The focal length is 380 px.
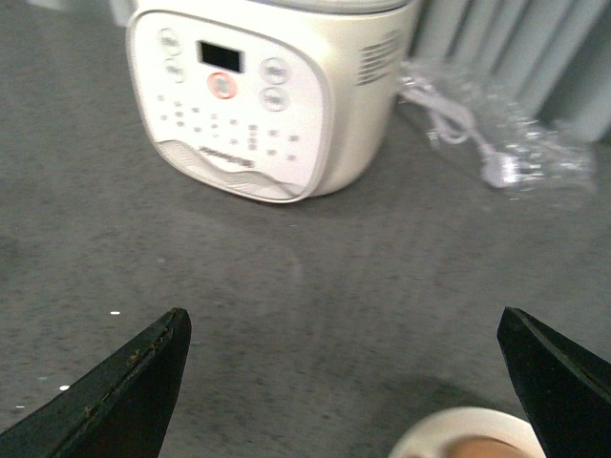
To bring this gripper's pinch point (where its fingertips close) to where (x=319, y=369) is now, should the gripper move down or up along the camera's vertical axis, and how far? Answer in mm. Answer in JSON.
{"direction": "down", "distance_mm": 66}

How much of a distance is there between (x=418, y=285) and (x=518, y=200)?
169mm

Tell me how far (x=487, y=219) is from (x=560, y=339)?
0.983 ft

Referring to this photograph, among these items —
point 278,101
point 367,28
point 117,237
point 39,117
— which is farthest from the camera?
point 39,117

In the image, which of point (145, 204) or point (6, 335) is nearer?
point (6, 335)

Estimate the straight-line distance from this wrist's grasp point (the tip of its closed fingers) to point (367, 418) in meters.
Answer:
0.161

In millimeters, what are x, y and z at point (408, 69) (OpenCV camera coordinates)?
(123, -199, 457)

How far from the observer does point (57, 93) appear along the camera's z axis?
0.430 m

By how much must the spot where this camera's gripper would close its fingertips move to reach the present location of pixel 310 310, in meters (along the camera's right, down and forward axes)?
(-0.005, 0.033, 0.175)

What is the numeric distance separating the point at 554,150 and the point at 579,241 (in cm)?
9.6

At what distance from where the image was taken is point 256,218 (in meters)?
0.330

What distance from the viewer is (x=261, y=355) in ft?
0.820

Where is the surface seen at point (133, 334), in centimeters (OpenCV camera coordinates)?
(-11.5, 6.7, 25.1)

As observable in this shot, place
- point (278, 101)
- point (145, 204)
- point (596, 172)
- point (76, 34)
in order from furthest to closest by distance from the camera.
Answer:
point (76, 34)
point (596, 172)
point (145, 204)
point (278, 101)

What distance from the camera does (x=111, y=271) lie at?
0.922 feet

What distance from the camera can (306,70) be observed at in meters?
0.225

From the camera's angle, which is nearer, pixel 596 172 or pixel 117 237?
pixel 117 237

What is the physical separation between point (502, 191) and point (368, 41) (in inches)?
9.41

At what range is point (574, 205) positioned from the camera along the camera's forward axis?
1.267 ft

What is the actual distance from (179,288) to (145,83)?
0.152 meters

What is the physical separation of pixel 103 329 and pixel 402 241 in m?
0.239

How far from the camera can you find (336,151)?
27.9 centimetres

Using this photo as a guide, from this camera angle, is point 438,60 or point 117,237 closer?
point 117,237

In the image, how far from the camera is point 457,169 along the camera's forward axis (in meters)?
0.406

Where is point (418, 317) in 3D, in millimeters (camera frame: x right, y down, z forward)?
(83, 62, 281)

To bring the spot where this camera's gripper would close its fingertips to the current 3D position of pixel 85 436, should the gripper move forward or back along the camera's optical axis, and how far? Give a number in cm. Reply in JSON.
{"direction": "back", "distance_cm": 4.0}

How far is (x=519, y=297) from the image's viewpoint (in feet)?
0.993
